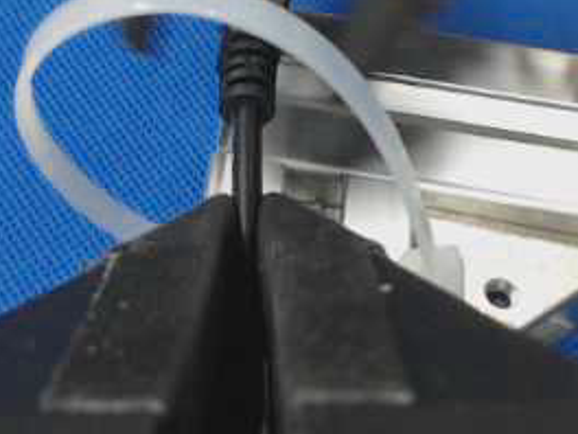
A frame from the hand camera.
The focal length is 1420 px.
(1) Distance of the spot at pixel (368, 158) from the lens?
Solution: about 19.4 centimetres
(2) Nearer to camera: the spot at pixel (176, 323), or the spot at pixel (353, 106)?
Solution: the spot at pixel (176, 323)
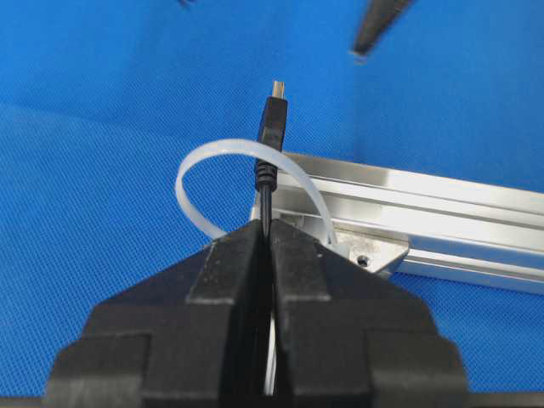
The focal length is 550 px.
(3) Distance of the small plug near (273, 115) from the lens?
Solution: about 15.9 centimetres
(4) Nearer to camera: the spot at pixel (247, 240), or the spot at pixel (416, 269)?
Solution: the spot at pixel (247, 240)
